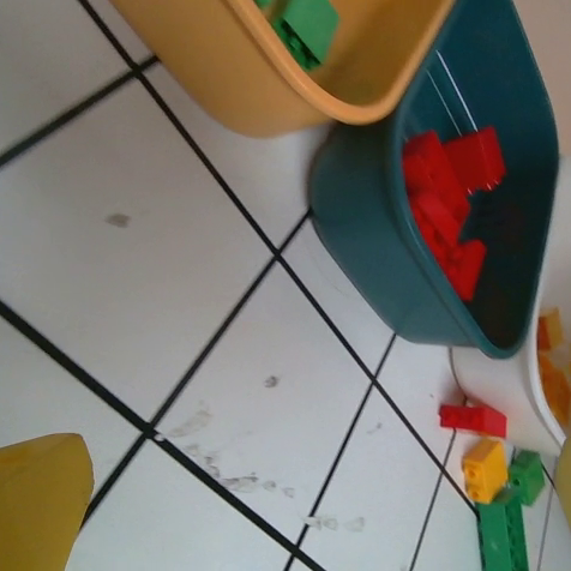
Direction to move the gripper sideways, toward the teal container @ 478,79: right.
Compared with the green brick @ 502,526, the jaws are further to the left in the image.
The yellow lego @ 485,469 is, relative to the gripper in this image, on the right.
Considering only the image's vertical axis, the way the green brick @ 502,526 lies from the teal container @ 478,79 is down.
